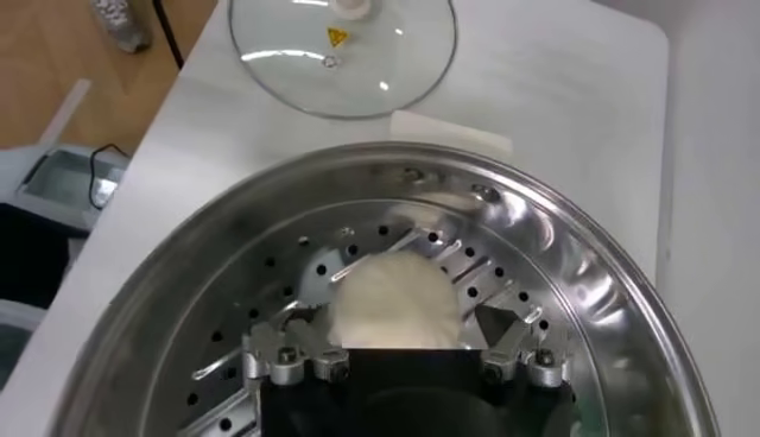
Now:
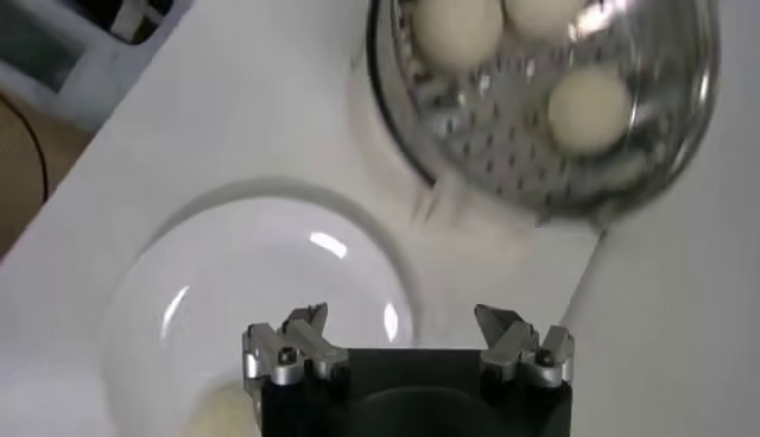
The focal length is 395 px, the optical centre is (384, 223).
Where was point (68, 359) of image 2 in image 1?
out of view
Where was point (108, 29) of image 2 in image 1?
[46, 309]
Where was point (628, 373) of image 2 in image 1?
out of view
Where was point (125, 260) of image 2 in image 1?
out of view
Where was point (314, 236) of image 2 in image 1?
out of view
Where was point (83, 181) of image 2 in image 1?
out of view
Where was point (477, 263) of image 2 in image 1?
out of view
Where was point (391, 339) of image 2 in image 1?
out of view
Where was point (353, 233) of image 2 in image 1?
out of view
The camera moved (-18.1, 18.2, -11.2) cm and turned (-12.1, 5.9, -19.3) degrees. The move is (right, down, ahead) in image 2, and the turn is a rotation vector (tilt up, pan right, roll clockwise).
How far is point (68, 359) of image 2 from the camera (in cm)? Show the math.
Same point in image 1: out of view, so can't triangulate
Estimated depth ~ 38.0 cm
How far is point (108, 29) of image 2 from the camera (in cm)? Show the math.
Same point in image 1: (46, 309)
Lens distortion: small
Without the rotation = (46, 309) rotated by (12.1, -5.9, 19.3) degrees = (-30, 94)
Disparity in x = -30 - 108 = -138 px
Pixels from centre = -30 - 384 = -414 px
Depth = (focal length * move right - pixels from centre * move ahead) / disparity = (395 * (-18.1) - (-414) * (-11.2)) / (-138) = (-7149.5 - 4636.8) / (-138) = -11786.3 / (-138) = 85.4 cm
